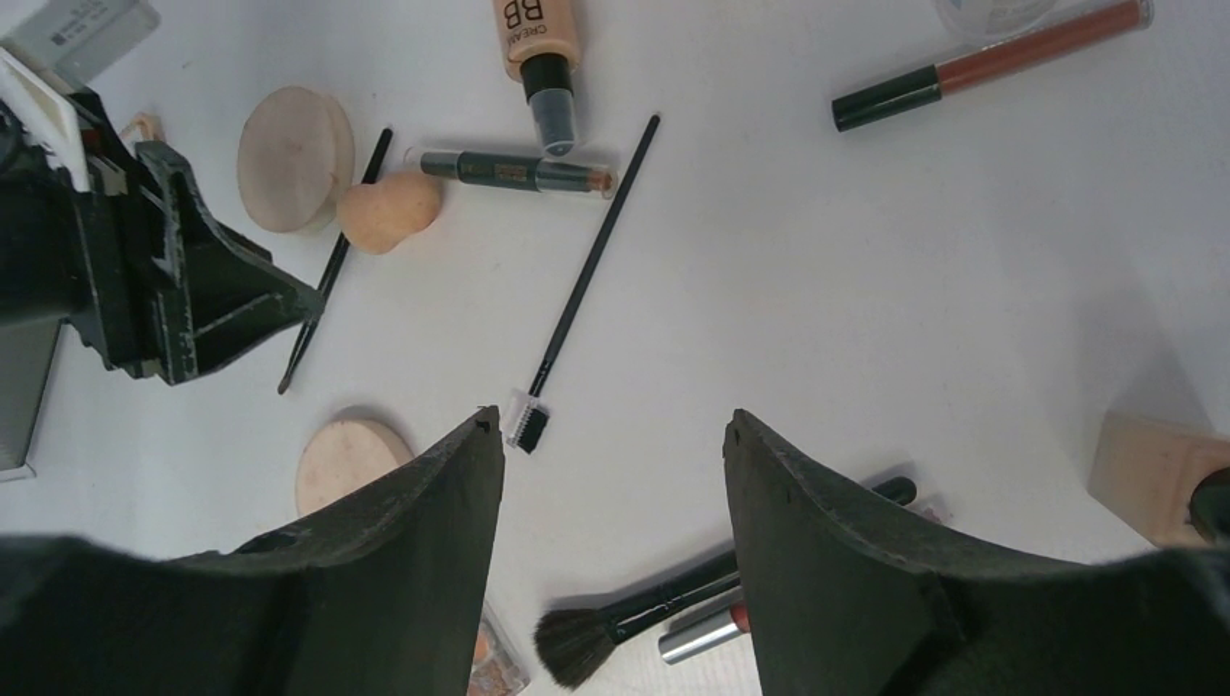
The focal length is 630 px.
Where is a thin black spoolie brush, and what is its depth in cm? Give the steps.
Position in the image: (527, 413)
Endpoints: (517, 445), (631, 161)
Size in the image = sqrt((631 - 517)^2 + (445 - 161)^2) = 306 px
Physical size: about 15.1 cm
Distance from the camera = focal length * physical size / size in the image = 630 * 15.1 / 306 = 31.1 cm
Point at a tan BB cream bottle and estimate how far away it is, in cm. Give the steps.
Position in the image: (540, 42)
Endpoints: (515, 80), (575, 69)
Size in the image = sqrt((575 - 515)^2 + (80 - 69)^2) = 61 px
Physical size: about 2.8 cm
Distance from the camera = focal length * physical size / size in the image = 630 * 2.8 / 61 = 28.9 cm
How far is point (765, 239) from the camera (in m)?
0.27
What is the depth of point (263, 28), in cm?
40.2
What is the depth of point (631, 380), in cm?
29.6
